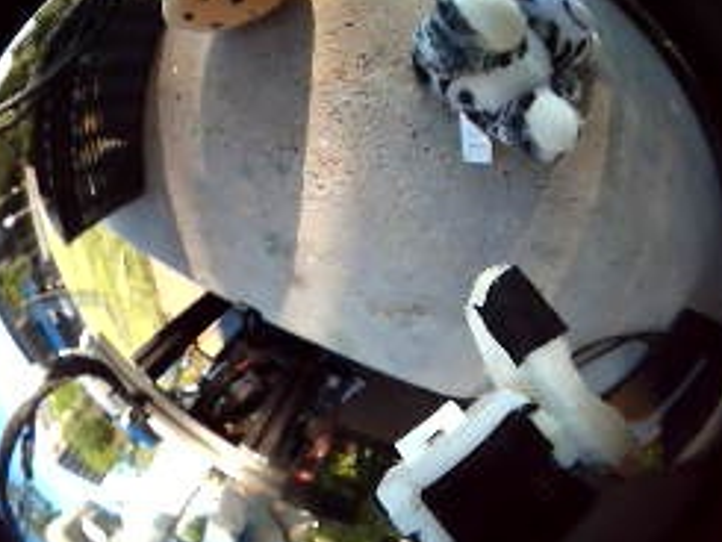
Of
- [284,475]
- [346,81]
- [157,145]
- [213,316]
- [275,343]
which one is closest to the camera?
[346,81]

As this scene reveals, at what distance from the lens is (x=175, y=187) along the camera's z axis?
21.9 cm

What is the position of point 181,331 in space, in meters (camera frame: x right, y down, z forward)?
(-0.326, 0.108, 0.322)

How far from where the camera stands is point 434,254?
0.631ft

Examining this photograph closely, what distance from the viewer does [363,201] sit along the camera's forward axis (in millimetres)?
184

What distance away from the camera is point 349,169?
17.3 cm

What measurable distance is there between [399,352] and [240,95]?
0.32m

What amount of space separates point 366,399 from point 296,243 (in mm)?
1327

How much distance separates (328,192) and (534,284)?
204 millimetres

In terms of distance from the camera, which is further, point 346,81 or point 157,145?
point 157,145

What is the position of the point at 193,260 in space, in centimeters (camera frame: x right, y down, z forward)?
(-25.2, -1.8, 28.3)

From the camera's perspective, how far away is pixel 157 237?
0.28 metres

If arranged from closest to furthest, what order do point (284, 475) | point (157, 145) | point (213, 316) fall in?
point (157, 145) → point (284, 475) → point (213, 316)

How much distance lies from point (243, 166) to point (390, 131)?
141mm

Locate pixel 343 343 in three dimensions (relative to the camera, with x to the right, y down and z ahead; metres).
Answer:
(-0.022, 0.096, 0.287)

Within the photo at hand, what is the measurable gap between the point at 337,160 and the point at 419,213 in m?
0.08

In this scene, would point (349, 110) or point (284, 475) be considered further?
point (284, 475)

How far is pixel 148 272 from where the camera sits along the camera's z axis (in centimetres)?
127.5

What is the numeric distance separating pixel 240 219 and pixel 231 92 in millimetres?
132

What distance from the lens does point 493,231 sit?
0.551 ft

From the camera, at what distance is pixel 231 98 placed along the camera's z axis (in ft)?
0.51

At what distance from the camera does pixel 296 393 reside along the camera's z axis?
1.099 feet

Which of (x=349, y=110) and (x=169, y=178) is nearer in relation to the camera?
(x=349, y=110)
